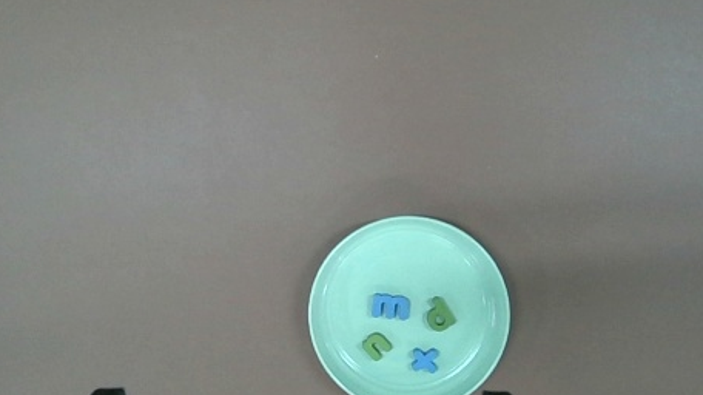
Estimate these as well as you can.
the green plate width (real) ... 19.9 cm
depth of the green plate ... 61.5 cm
